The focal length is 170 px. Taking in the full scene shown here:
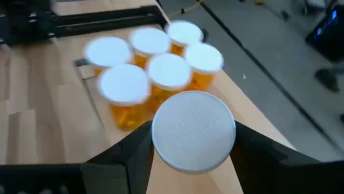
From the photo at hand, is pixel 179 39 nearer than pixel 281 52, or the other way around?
pixel 179 39

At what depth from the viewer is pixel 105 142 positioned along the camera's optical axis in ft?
1.092

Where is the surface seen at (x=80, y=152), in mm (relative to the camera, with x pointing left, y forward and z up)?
(172, 316, -100)

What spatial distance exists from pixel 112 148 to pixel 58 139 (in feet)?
1.068

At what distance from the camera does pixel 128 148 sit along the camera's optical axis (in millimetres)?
68

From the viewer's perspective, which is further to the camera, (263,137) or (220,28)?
(220,28)

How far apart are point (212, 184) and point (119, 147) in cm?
30.0

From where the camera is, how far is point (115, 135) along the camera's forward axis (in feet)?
1.130

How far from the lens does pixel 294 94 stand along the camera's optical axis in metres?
1.654

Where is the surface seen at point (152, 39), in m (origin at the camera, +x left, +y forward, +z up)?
(0.026, 0.198, 0.065)

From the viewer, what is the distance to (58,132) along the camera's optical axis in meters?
0.330

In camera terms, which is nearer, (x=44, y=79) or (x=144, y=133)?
(x=144, y=133)

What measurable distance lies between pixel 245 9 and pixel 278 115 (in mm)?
1674

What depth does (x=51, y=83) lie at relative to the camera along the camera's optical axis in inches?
15.31

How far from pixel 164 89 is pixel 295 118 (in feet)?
5.538

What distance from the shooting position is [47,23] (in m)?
0.453

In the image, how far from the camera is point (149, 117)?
0.637ft
